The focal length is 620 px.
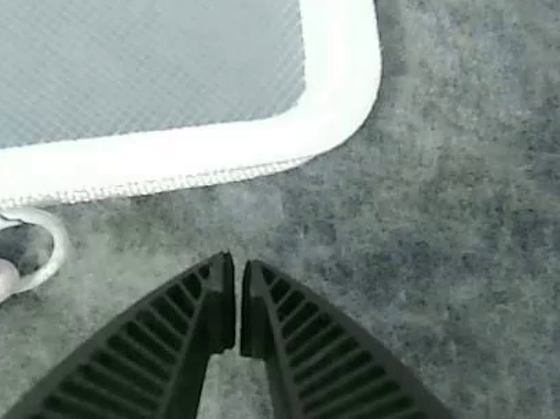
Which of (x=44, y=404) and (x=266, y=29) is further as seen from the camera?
(x=266, y=29)

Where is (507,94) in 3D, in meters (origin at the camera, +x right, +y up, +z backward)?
(0.063, 0.032, -0.170)

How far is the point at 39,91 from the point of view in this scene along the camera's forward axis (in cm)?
14.9

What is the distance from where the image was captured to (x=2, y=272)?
157mm

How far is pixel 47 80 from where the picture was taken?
149 millimetres

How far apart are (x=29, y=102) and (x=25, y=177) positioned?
0.024 m

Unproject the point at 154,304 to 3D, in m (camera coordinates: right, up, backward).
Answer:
(-0.023, -0.017, -0.116)

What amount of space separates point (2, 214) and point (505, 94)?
135 mm

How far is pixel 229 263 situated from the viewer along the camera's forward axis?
0.438 feet

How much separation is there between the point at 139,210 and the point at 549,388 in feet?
0.388

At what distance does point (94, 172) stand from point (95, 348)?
0.049 meters

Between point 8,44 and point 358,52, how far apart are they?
0.278 ft

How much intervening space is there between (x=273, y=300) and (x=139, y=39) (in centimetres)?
7.2

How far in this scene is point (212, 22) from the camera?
0.481ft

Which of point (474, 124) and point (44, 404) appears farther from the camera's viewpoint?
point (474, 124)

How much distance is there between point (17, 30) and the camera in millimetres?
151

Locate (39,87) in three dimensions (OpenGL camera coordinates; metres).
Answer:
(-0.058, 0.030, -0.149)

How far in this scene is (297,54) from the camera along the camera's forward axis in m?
0.146

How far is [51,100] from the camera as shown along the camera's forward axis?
5.85 inches

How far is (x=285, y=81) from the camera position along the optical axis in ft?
0.478
